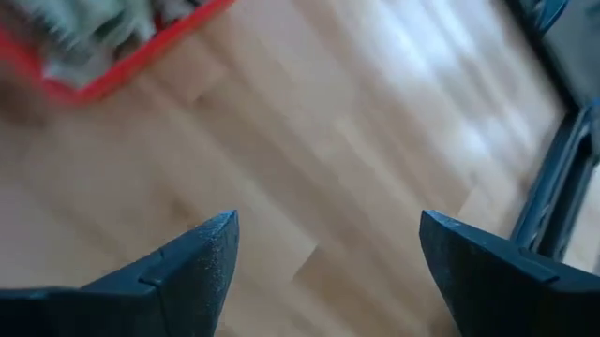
Q1. how far to the red basket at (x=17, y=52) from gripper tips in each direction
Answer in a sentence.
A1. The move that takes the tool tip to the red basket, in its own frame, is 16.9 centimetres to the left, 5.7 centimetres up and 8.2 centimetres forward.

